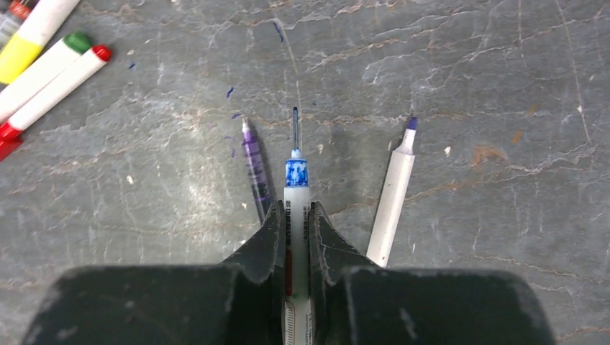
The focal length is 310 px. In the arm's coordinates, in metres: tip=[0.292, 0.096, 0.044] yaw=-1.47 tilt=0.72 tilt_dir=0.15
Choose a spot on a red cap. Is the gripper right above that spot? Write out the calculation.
Red cap: at (102, 50)
Spot straight below the gripper: (300, 208)
Error right in the image ≈ -0.112 m
Error up in the image ≈ 0.080 m
Image right, in the arm's axes = (cos(yaw), sin(yaw)) = (cos(-1.47), sin(-1.47)) = (0.101, -0.995)
Image up, in the arm's axes = (-sin(yaw), cos(yaw)) = (0.995, 0.101)
Move = error right · image right + error up · image up = -0.112 · (0.101, -0.995) + 0.080 · (0.995, 0.101) = (0.068, 0.120) m
Goal = tip + move = (0.292, 0.096) + (0.068, 0.120) = (0.360, 0.216) m
Distance to move = √(0.068² + 0.120²) = 0.138 m
Lined up (within 0.02 m)? 0.138 ≥ 0.02, so no
